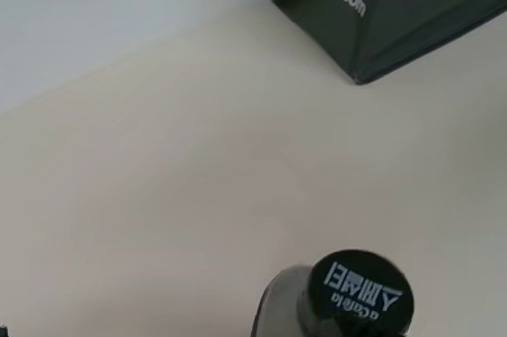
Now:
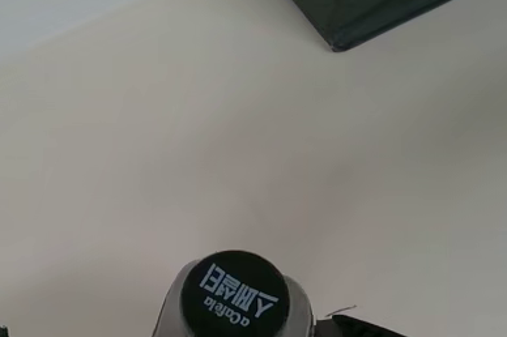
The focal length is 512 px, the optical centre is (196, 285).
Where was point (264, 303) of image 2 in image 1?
[389, 297]
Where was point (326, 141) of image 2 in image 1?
[358, 166]
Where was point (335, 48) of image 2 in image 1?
[358, 82]
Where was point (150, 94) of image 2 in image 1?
[186, 125]
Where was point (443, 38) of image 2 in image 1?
[455, 72]
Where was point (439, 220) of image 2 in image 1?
[474, 236]
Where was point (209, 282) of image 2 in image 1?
[333, 279]
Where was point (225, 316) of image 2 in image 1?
[354, 311]
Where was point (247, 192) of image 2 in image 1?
[289, 215]
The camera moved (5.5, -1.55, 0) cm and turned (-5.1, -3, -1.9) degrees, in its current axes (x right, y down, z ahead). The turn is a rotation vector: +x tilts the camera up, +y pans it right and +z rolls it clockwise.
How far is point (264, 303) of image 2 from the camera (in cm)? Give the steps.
Match in image 1: (389, 297)
Lens distortion: small
With the camera's turn undone = (389, 297) rotated by (5.1, 3, 1.9) degrees = (421, 258)
Shift in x = 421 - 264 = 157 px
Pixels from centre = 421 - 196 = 225 px
Depth = (focal length · move right - pixels from centre · move ahead) / shift = (512 · 5.5 - 225 · 0) / 157 = (2816 - 0) / 157 = 2816 / 157 = 17.9 cm
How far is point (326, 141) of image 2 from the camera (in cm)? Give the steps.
Match in image 1: (358, 166)
Lens distortion: small
With the camera's turn undone = (358, 166) rotated by (5.1, 3, 1.9) degrees = (397, 120)
Shift in x = 397 - 326 = 71 px
Pixels from centre = 397 - 196 = 201 px
Depth = (focal length · move right - pixels from centre · move ahead) / shift = (512 · 5.5 - 201 · 0) / 71 = (2816 - 0) / 71 = 2816 / 71 = 39.7 cm
